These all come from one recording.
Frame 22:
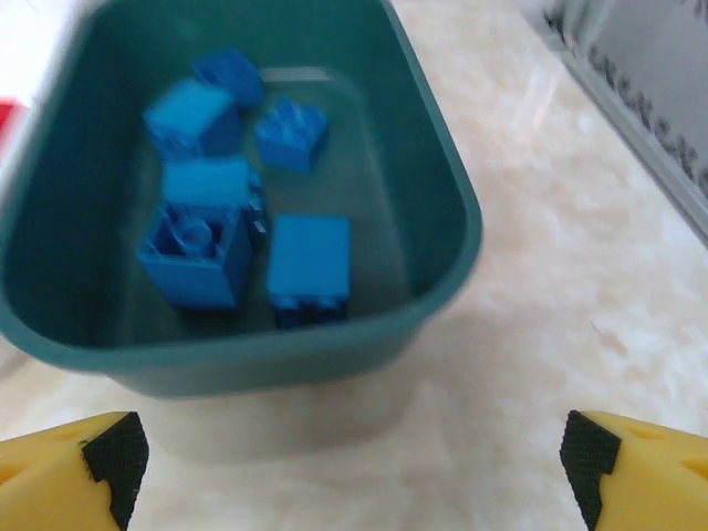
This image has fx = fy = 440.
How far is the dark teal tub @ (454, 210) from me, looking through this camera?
Approximately 6.3 inches.
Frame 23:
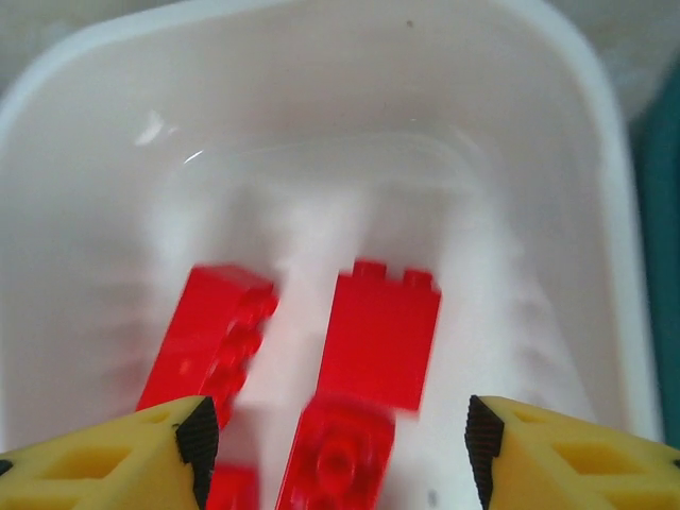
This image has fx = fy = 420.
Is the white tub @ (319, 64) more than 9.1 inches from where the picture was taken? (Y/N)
N
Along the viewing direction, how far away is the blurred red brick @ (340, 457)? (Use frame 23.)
The camera is 5.3 inches from the blurred red brick @ (340, 457).
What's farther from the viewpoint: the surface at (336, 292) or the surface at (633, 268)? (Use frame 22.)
the surface at (633, 268)
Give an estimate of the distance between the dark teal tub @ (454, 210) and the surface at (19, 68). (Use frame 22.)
Close to 11.7 inches.
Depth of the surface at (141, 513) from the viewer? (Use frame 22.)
6.1 inches.
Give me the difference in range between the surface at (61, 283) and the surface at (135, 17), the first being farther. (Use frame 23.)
My estimate is 1.4 inches.
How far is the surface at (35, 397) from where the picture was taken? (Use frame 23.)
Approximately 5.0 inches.
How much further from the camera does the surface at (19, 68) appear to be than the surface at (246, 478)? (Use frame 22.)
Approximately 4.5 inches.
